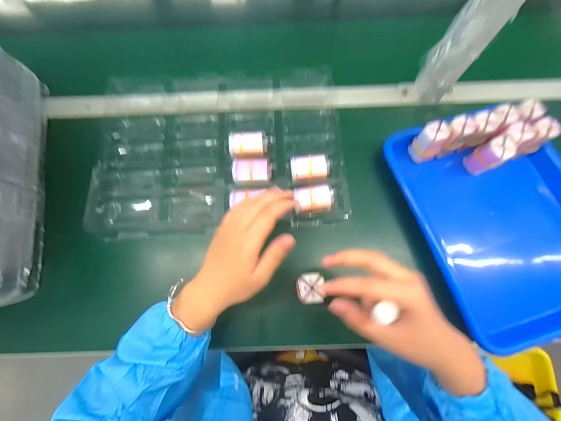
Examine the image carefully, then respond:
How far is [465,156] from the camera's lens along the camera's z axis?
15.12 inches

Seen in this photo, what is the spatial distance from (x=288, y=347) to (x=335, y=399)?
0.111 m

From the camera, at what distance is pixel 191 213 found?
37.8 centimetres

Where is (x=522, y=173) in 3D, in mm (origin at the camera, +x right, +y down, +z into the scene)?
(382, -59, 374)

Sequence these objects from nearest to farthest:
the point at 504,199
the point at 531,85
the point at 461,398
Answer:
1. the point at 461,398
2. the point at 504,199
3. the point at 531,85

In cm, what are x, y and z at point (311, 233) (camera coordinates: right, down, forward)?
(5.0, 3.7, 37.3)

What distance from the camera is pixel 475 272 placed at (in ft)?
1.107

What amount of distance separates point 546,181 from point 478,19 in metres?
0.263

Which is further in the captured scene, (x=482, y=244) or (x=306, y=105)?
(x=306, y=105)

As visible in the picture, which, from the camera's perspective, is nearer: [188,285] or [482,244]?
[188,285]

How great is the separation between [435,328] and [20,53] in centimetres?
75.4

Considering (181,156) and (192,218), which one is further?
(181,156)

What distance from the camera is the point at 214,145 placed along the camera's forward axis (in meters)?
0.425

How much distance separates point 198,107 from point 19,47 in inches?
13.08

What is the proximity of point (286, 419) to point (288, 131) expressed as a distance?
391 millimetres

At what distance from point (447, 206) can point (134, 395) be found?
0.471 m

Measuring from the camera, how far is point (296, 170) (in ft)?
1.214

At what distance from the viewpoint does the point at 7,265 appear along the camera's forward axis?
1.007 ft

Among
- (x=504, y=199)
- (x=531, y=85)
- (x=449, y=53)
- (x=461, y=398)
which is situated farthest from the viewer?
(x=531, y=85)

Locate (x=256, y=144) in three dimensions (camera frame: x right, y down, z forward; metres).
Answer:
(-0.039, -0.110, 0.392)

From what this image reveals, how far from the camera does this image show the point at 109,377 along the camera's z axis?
0.803 ft

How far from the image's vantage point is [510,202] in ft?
1.223

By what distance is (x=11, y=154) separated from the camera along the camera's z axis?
353 millimetres
